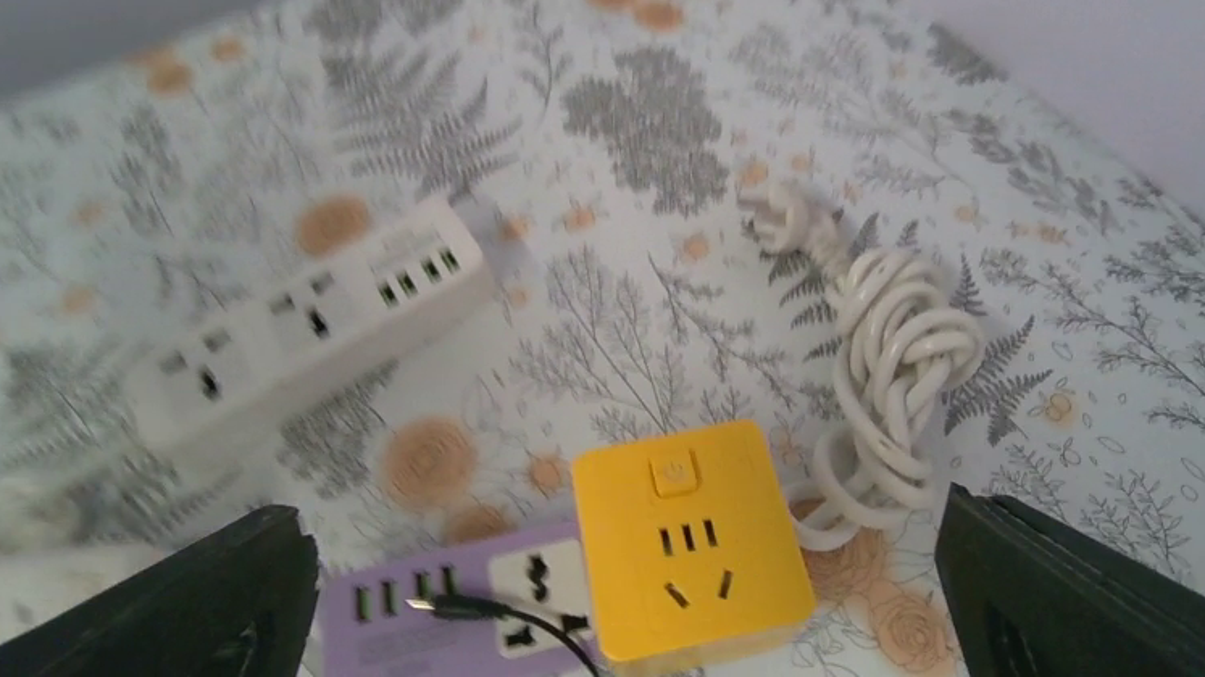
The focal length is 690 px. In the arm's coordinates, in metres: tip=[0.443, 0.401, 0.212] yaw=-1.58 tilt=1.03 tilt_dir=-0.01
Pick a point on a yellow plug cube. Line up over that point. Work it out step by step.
Yellow plug cube: pixel (702, 595)
Where the gripper would land: (649, 639)
Offset right in the picture ≈ 0.014 m
Offset up in the picture ≈ 0.011 m
Picture right, in the arm's axes = (cos(yaw), sin(yaw)) = (cos(-1.58), sin(-1.58)) = (-0.009, -1.000)
Picture up, in the arm's axes = (-sin(yaw), cos(yaw)) = (1.000, -0.009)
Move = offset right × picture right + offset up × picture up = 0.014 × (-0.009, -1.000) + 0.011 × (1.000, -0.009) = (0.011, -0.014) m
Goal = tip + move = (0.443, 0.401) + (0.011, -0.014) = (0.454, 0.387) m
Length of the move = √(0.011² + (-0.014)²) = 0.018 m
Lined up already (within 0.02 m)? 0.018 < 0.02, so yes
